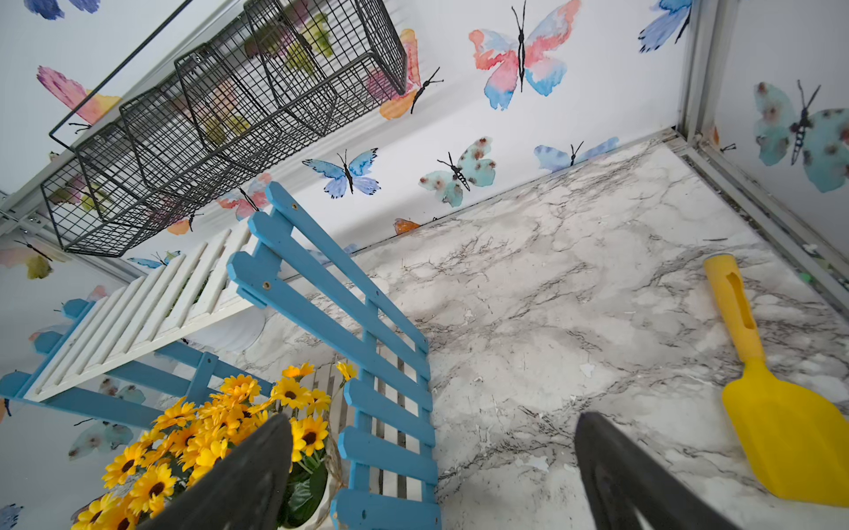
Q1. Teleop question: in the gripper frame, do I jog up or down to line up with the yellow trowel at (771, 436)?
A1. Move the gripper down.

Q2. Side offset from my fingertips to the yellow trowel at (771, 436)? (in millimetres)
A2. For the yellow trowel at (771, 436): 267 mm right.

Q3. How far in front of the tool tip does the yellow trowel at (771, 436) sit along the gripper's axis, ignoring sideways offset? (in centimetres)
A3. Roughly 9 cm ahead of the tips.

